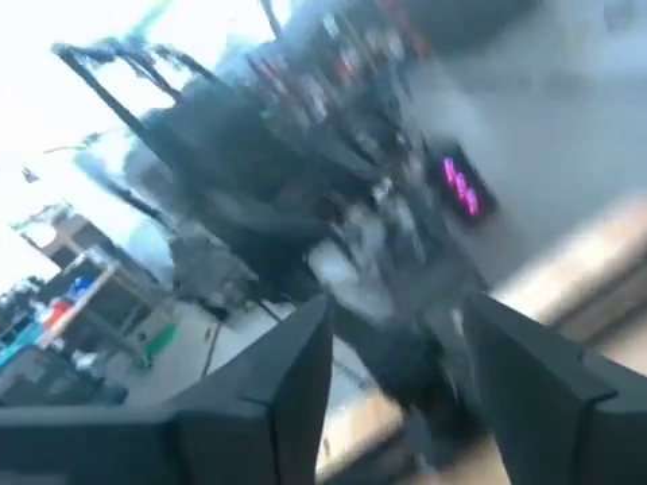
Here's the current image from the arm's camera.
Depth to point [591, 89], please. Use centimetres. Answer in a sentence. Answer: Seen from the camera, point [591, 89] lies at a depth of 282.2 centimetres.
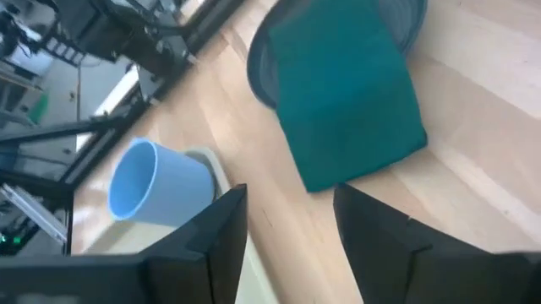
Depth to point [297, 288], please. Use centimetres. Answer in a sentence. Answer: Seen from the camera, point [297, 288] lies at a depth of 23.6 centimetres.
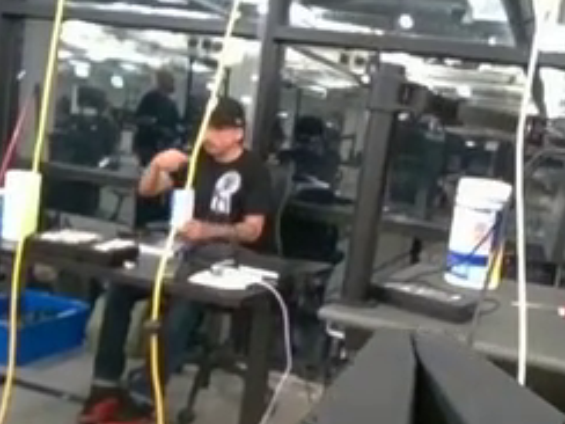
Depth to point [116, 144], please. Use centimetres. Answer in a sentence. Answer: Seen from the camera, point [116, 144] lies at a depth of 412.5 centimetres.
